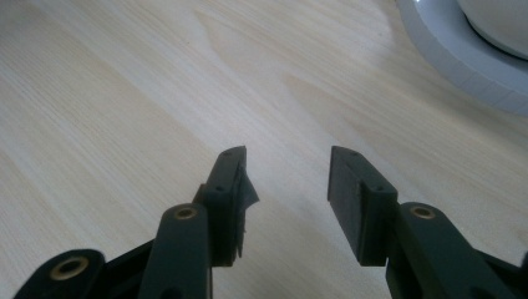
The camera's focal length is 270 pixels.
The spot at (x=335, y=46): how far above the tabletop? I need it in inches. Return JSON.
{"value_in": 0.0}
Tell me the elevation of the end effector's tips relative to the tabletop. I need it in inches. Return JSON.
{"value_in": 1.5}
